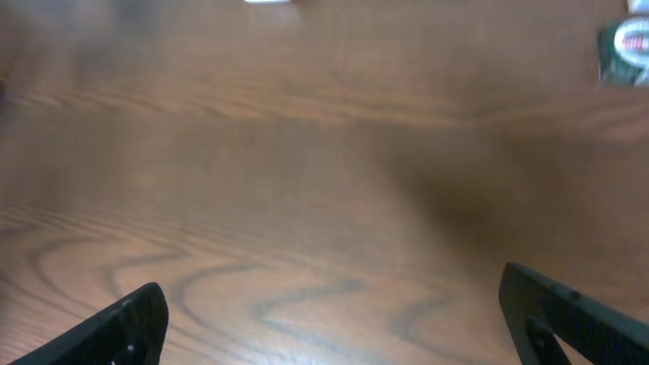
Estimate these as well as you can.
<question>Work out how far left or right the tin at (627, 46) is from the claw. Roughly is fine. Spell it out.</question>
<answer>Thirty-two centimetres to the right.</answer>
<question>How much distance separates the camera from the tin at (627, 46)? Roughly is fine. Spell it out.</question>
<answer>Thirty-four centimetres.</answer>
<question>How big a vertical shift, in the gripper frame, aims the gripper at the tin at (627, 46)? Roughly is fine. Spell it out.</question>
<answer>Six centimetres up.</answer>
